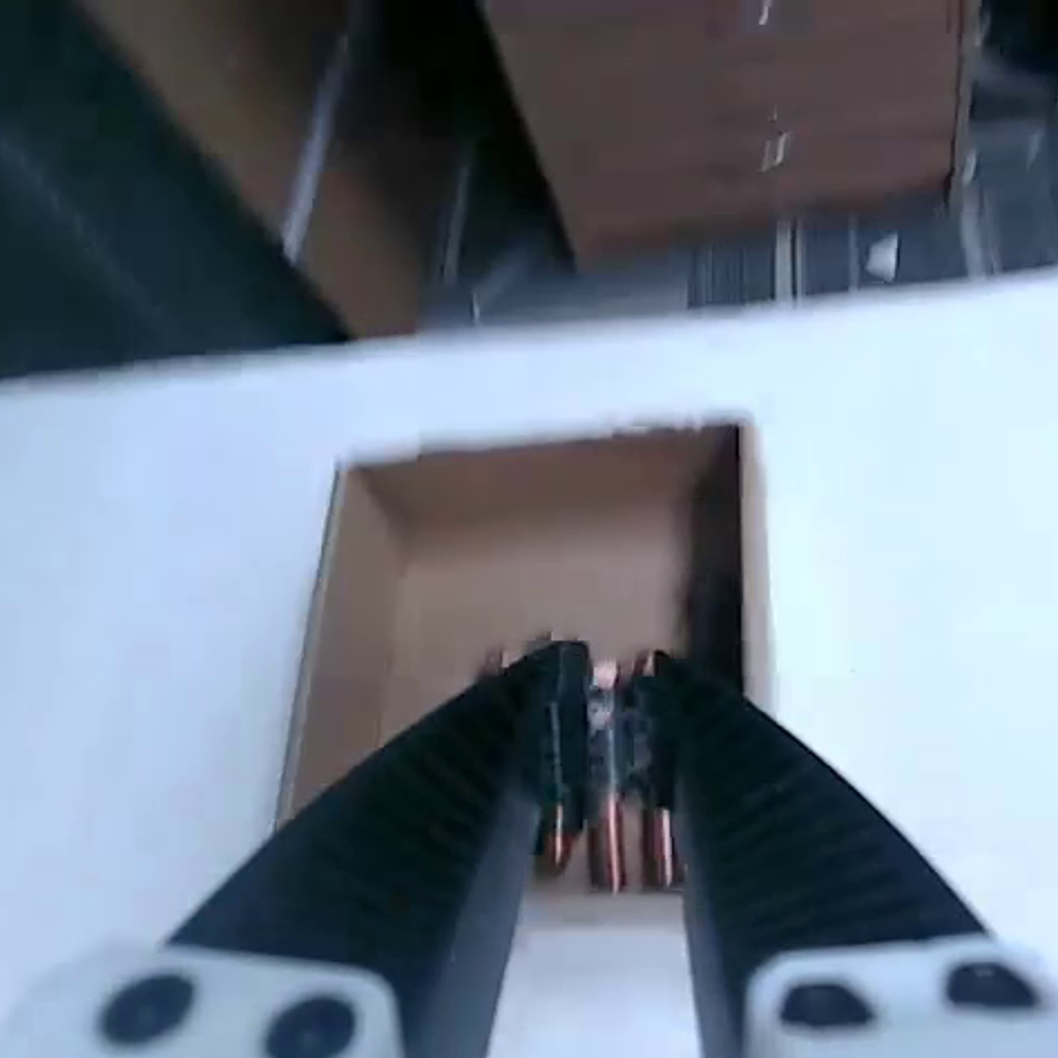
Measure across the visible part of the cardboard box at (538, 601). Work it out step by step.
Physical size ~ 15.7 cm
Edge pixels: (306, 643), (761, 562)
Size in the image = sqrt((761 - 306)**2 + (643 - 562)**2) = 462 px
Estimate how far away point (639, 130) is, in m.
1.189
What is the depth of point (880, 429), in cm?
38.7
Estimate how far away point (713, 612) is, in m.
0.363
